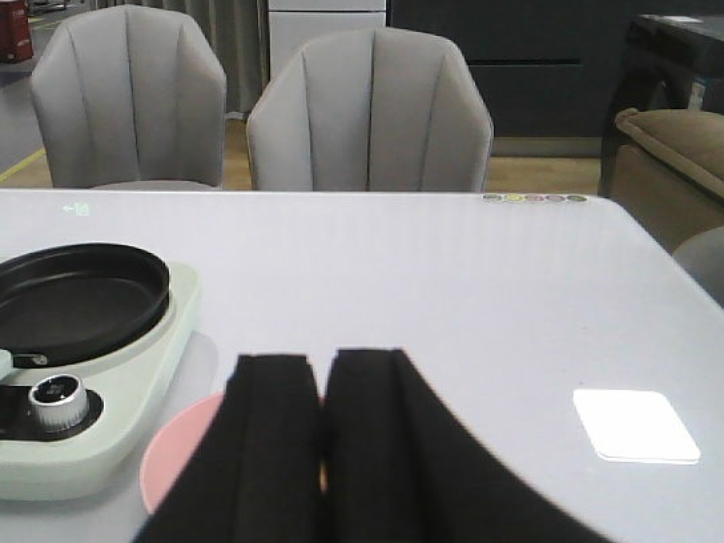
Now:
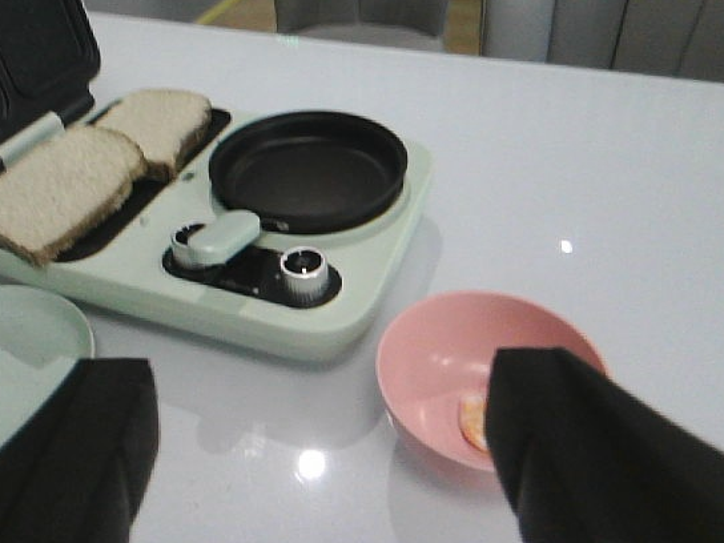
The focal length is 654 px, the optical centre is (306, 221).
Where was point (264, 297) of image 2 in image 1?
[16, 437]
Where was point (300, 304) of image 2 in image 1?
[55, 435]
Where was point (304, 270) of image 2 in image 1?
[57, 398]
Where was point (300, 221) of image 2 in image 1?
[58, 351]
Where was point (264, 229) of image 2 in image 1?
[19, 367]
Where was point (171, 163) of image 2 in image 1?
out of view
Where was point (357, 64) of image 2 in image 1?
[128, 207]
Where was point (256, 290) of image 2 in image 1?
[3, 431]
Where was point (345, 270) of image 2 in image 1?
[107, 392]
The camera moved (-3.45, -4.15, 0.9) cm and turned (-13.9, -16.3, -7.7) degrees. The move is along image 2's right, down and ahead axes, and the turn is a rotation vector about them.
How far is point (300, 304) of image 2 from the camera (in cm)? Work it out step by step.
Match in image 1: (55, 435)
Lens distortion: small
Without the rotation = (55, 435) rotated by (13.9, 16.3, 7.7) degrees = (245, 241)
Parallax in y = 241 - 304 = -63 px
Pixels from centre = 241 - 221 = 20 px
Depth = (focal length · move down - pixels from centre · move ahead) / parallax = (654 · (-4.15) - 20 · 0.9) / (-63) = (-2714.1 - 18) / (-63) = -2732.1 / (-63) = 43.4 cm
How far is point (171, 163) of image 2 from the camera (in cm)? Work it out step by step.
Match in image 1: out of view, so can't triangulate
Depth ≈ 55.2 cm
